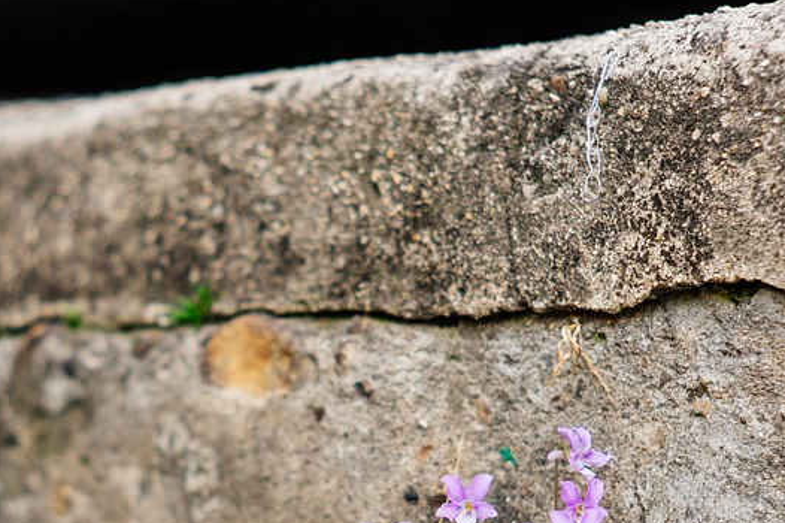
### Give the true size of the white thread on curb along its longest axis. (in millimeters) Digits only.
41

### What's the z-distance of the white thread on curb from the camera in millimeters? Digits only.
446

